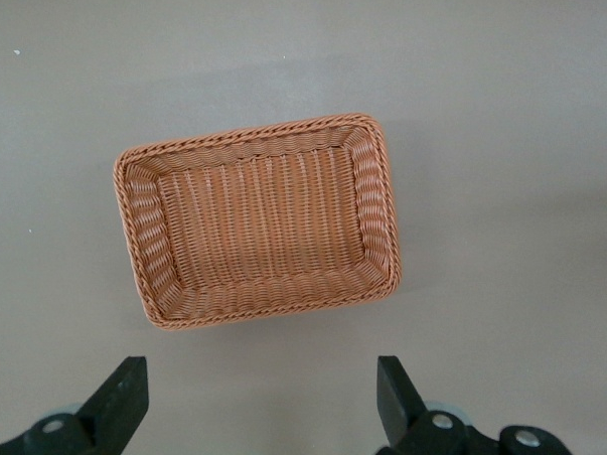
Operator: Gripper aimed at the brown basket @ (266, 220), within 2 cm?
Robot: no
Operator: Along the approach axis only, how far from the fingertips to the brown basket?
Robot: approx. 38.8 cm
